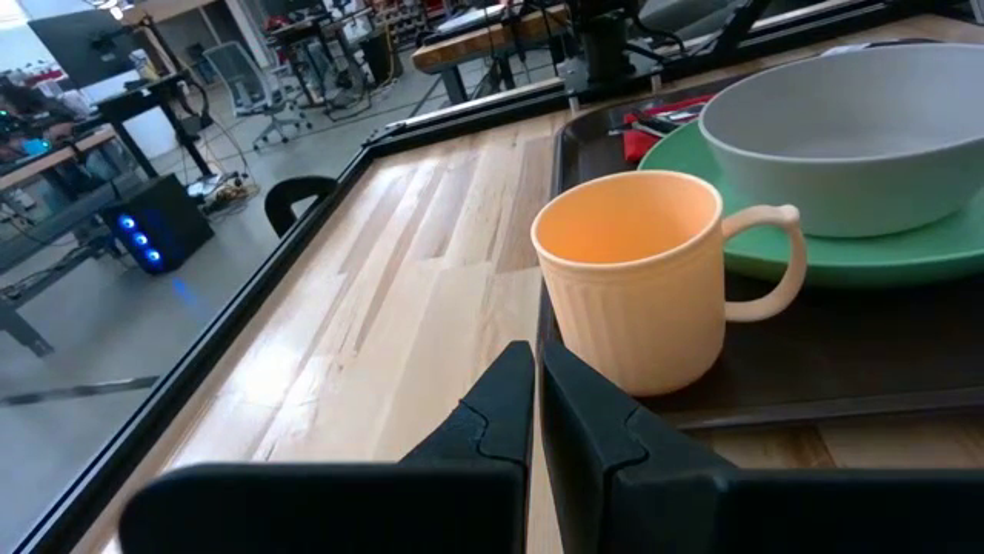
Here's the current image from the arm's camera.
the cup width, estimated:
11.7 cm
